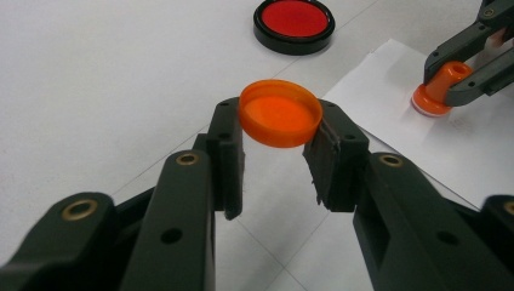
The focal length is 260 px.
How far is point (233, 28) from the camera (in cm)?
23.0
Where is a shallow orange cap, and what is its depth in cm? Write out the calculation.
Position in the image: (280, 112)
Edges: (239, 113), (321, 113)
Size in pixels = 321 − 239 = 82 px
True size ≈ 2.7 cm
Distance from the camera = focal length × true size / size in pixels = 260 × 2.7 / 82 = 8.6 cm
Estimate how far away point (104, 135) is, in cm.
16.5
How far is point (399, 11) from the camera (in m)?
0.256
